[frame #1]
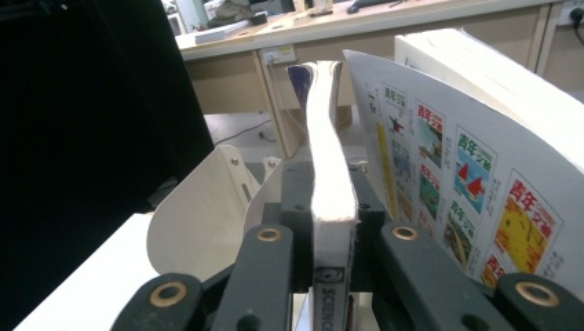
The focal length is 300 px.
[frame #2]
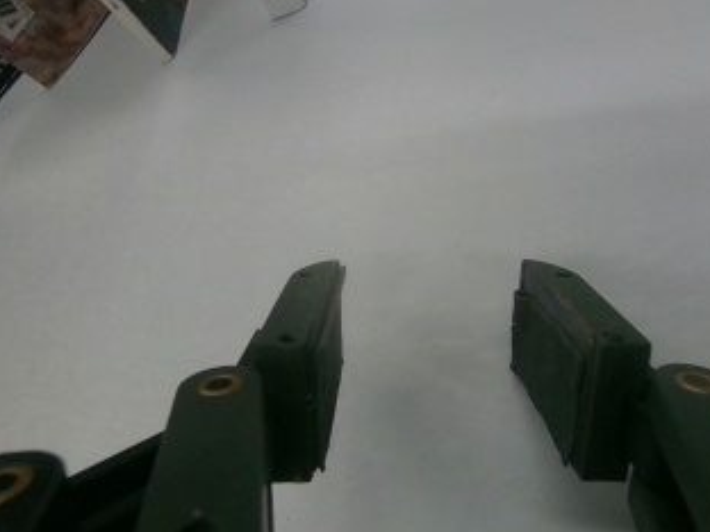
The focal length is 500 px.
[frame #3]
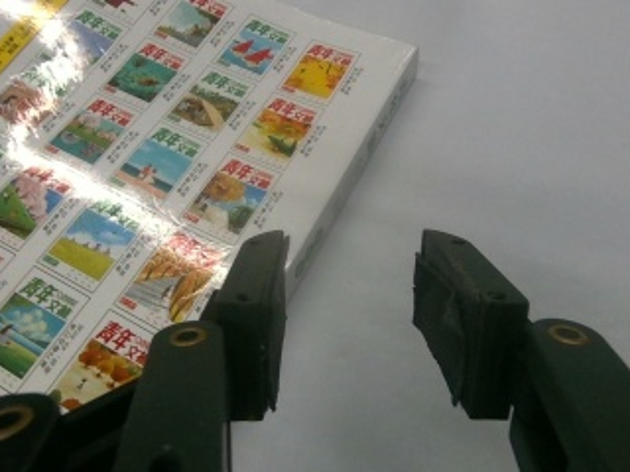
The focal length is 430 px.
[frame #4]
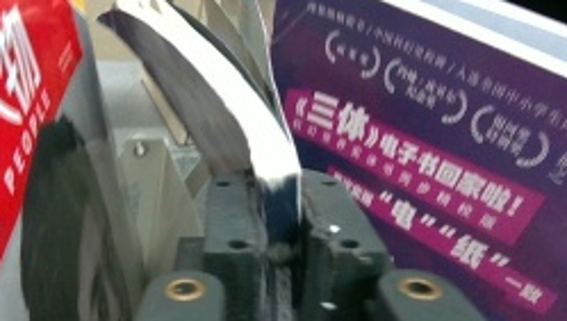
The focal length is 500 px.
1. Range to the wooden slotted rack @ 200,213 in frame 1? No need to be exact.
31 cm
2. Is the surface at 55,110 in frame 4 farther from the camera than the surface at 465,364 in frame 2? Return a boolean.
true
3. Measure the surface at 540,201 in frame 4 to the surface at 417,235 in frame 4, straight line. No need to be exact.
5 cm
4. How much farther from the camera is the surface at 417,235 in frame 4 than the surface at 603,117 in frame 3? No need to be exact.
5 cm
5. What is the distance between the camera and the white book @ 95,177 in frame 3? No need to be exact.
18 cm
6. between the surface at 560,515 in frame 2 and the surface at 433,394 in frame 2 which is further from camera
the surface at 433,394 in frame 2
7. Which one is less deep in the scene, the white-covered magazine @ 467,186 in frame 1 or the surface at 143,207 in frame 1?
the white-covered magazine @ 467,186 in frame 1
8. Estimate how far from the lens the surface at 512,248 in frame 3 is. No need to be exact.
16 cm
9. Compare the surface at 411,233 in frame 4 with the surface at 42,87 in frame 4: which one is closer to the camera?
the surface at 42,87 in frame 4
